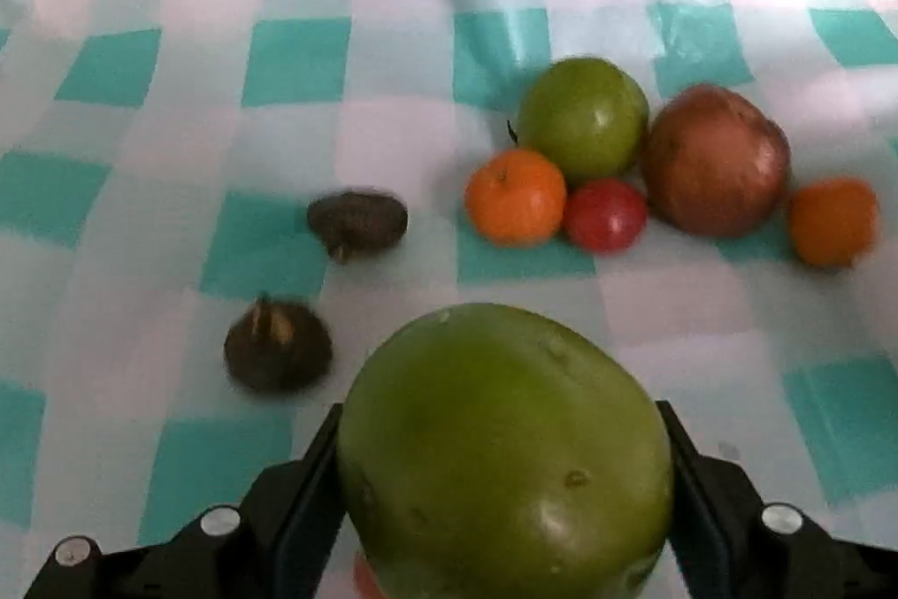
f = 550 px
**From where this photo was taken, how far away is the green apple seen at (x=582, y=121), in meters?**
roughly 0.214 meters

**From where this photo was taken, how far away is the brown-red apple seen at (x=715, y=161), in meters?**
roughly 0.190 meters

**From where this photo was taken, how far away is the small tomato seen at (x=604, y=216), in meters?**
roughly 0.206 meters

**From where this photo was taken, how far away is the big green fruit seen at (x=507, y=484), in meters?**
roughly 0.074 meters

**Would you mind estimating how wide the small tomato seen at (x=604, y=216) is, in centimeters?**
roughly 3.2 centimeters

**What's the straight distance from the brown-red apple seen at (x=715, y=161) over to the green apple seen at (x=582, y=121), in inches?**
roughly 2.2 inches

